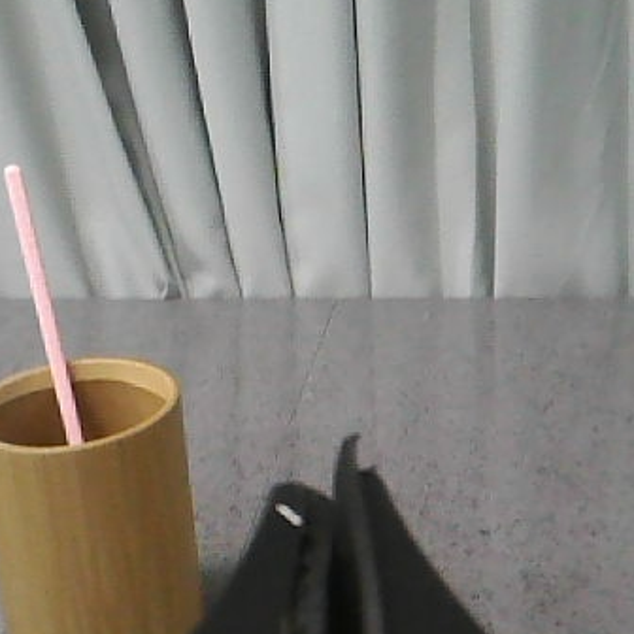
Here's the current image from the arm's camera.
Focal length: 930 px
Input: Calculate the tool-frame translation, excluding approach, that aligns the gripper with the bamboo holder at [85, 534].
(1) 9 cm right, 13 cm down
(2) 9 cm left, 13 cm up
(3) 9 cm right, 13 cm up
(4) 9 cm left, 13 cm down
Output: (4)
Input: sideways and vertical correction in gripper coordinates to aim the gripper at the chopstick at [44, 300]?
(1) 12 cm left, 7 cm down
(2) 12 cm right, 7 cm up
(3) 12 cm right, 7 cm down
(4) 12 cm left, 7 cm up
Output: (1)
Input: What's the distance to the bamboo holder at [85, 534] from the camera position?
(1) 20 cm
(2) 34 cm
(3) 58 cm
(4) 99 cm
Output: (2)
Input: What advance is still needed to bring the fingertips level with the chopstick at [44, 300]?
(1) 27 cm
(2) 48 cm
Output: (1)
